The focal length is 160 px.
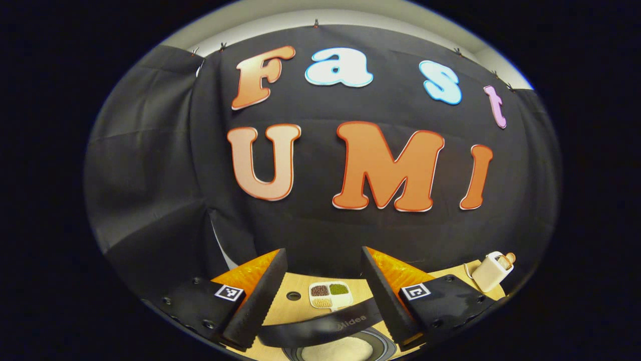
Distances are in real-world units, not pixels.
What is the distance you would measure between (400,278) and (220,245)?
0.92 metres

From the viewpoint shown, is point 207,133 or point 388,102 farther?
point 207,133

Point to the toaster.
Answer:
[493,271]

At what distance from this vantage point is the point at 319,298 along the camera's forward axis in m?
0.45

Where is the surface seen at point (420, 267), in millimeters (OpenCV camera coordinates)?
(466, 451, 539)

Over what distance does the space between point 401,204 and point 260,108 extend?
0.62 meters

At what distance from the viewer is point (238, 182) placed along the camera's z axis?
0.59 metres

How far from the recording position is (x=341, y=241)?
553mm

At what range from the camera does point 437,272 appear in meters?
0.51

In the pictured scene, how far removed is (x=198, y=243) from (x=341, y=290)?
26.81 inches

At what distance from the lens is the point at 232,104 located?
49.5cm

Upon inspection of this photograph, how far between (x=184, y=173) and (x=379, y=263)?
77.5 cm

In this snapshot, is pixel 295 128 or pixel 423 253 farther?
pixel 423 253

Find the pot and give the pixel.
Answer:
(345, 351)

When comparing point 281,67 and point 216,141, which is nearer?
point 281,67

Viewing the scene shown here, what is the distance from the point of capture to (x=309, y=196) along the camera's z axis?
52.8 centimetres

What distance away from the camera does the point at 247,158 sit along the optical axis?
1.778 feet

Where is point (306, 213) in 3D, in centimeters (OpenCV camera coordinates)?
(-4.8, 12.4, 55.1)

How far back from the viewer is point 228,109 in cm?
50.8
